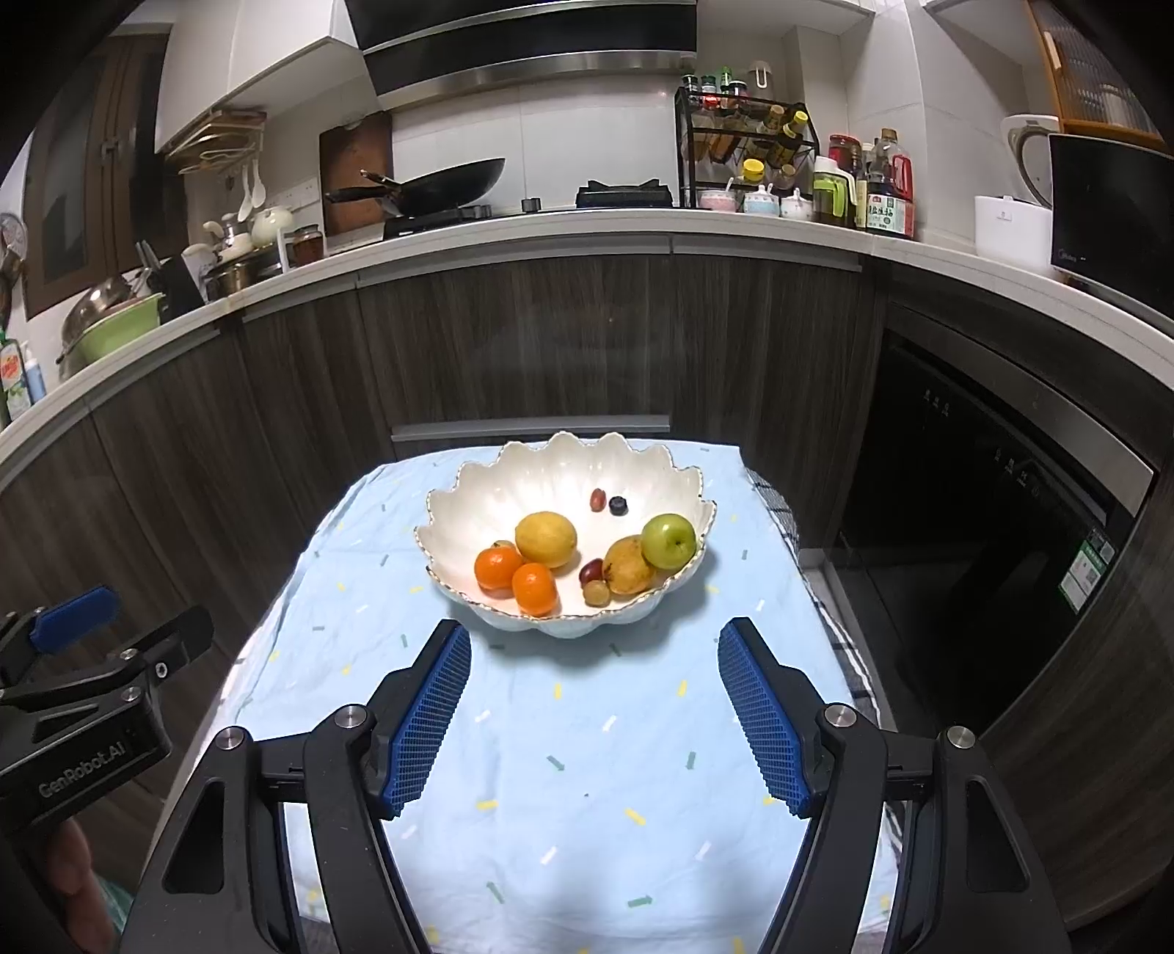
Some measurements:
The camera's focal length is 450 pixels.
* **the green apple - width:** 5 cm
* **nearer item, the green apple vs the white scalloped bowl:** the green apple
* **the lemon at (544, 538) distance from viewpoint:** 41 cm
